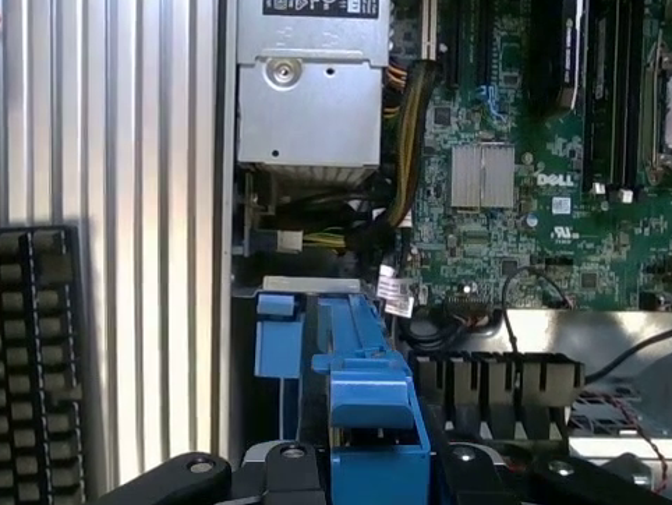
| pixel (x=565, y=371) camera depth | 0.325 metres |
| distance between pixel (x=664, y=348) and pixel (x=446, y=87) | 0.250 metres |
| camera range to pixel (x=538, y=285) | 0.398 metres |
